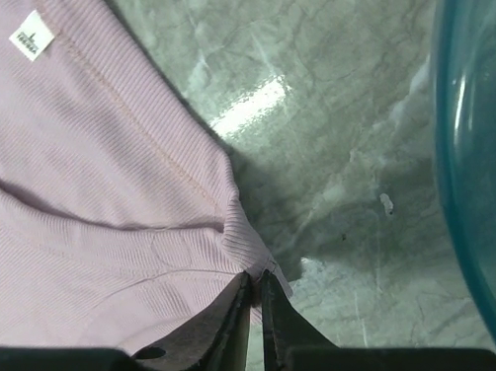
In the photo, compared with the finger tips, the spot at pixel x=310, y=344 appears lower.
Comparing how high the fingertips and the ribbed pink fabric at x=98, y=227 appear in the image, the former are lower.
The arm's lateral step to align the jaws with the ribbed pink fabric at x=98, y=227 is 7.7 cm left.
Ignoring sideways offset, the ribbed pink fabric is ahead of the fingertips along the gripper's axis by 3.9 cm.
